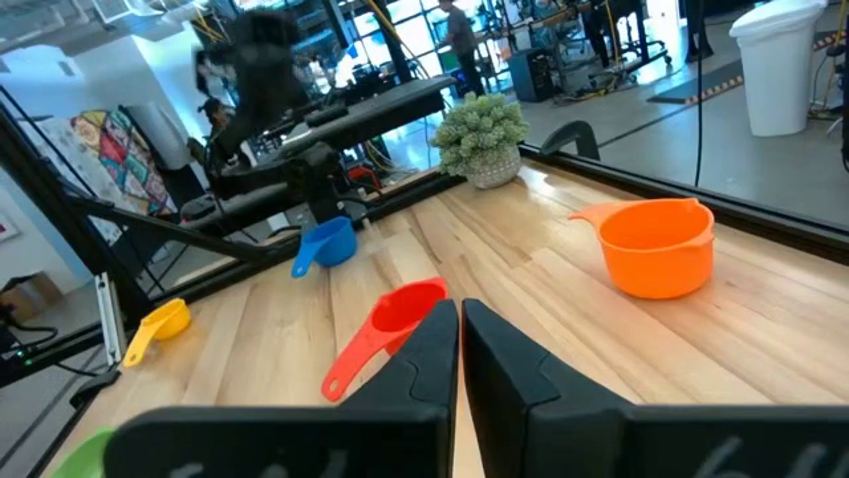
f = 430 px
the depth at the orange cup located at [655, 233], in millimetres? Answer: The orange cup located at [655, 233] sits about 378 mm away.
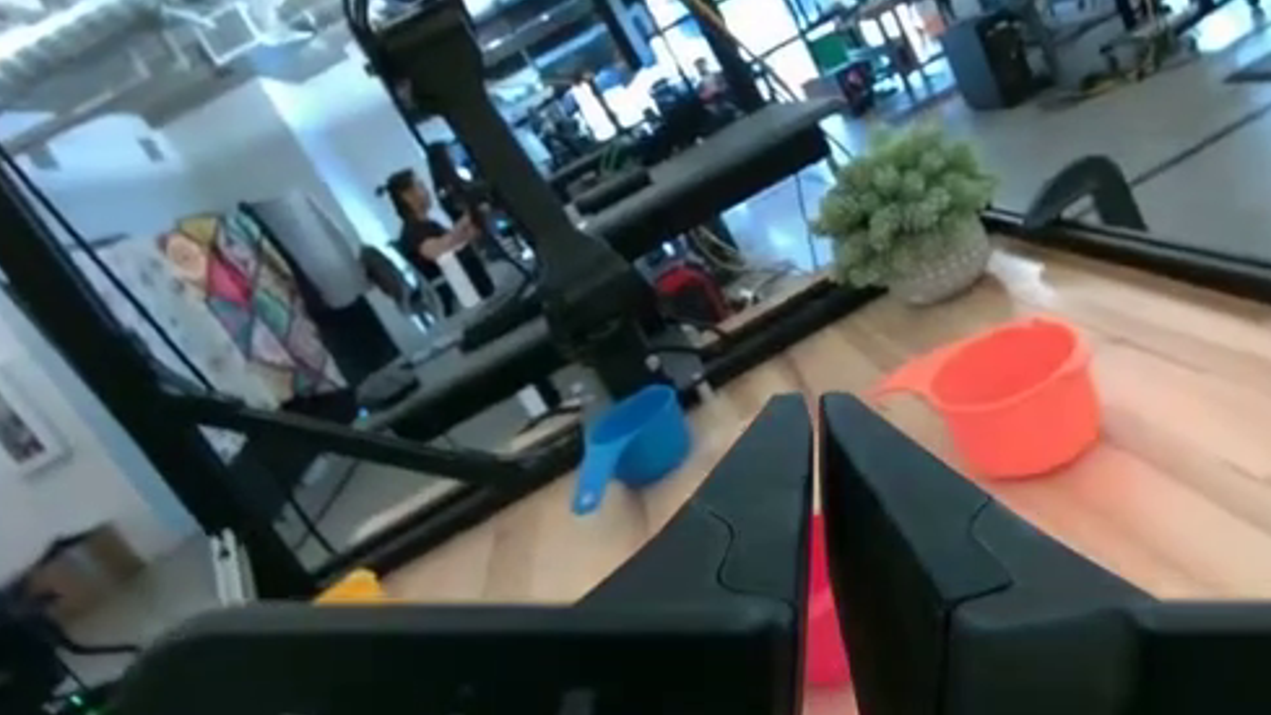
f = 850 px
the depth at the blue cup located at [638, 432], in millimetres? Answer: The blue cup located at [638, 432] sits about 647 mm away.
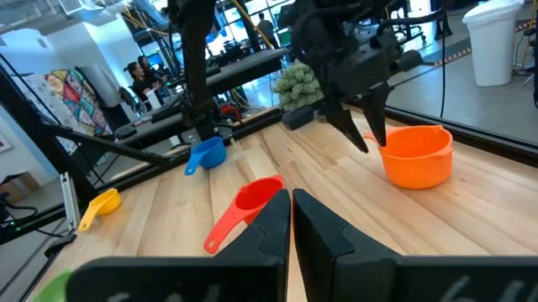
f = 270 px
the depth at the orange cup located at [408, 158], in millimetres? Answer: The orange cup located at [408, 158] sits about 327 mm away.
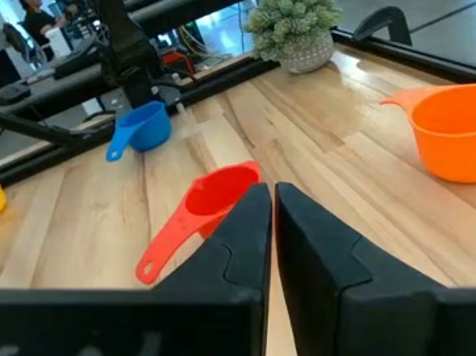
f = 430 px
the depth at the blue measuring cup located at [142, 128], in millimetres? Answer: The blue measuring cup located at [142, 128] sits about 628 mm away.
